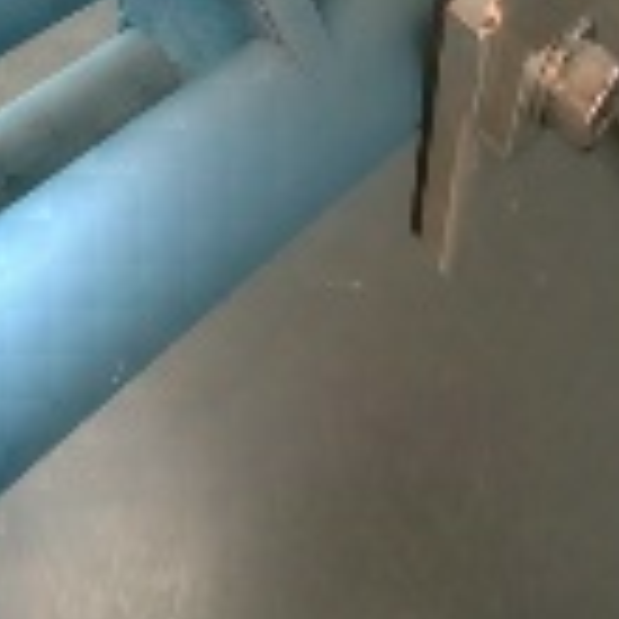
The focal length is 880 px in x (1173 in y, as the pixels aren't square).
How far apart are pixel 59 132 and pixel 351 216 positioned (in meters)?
0.150

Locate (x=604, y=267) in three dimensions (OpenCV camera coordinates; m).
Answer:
(0.085, -0.009, 0.252)

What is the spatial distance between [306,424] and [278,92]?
136 millimetres

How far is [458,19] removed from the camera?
105mm

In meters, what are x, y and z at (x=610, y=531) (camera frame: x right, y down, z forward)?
(0.075, 0.041, 0.220)

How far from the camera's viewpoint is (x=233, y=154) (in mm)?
100

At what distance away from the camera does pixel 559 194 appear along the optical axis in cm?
26.2

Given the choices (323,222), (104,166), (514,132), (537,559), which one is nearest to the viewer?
(104,166)

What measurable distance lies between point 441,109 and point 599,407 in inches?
5.49

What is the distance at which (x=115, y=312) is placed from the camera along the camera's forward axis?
9.2cm

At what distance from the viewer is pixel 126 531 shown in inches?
8.76

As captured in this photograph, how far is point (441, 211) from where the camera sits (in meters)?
0.123

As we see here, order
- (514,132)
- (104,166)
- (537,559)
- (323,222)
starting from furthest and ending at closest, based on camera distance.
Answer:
(323,222) > (537,559) > (514,132) > (104,166)

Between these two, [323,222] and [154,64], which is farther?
[323,222]

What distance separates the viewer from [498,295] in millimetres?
249

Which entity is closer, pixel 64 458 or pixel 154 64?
pixel 154 64

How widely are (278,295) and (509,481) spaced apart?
0.242 feet

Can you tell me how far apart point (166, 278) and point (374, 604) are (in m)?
0.135

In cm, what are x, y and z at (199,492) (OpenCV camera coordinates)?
(-2.8, 3.5, 22.6)

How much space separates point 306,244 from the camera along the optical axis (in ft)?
0.843

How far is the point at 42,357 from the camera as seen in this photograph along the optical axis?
0.087m

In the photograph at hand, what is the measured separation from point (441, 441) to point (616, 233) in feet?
0.243
